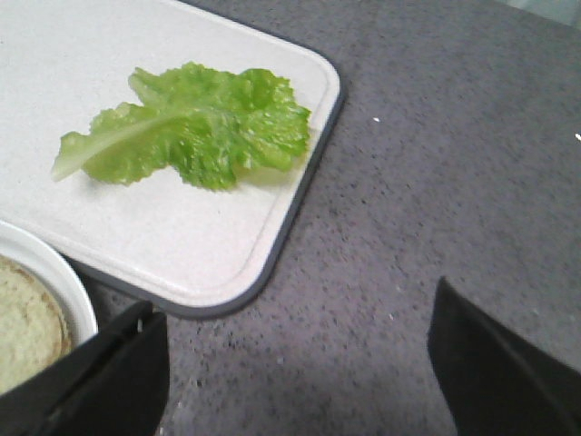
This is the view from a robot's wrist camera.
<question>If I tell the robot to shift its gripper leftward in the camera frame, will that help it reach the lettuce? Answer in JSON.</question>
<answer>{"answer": "yes"}</answer>
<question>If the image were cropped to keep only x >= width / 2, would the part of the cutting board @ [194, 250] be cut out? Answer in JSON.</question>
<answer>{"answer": "yes"}</answer>
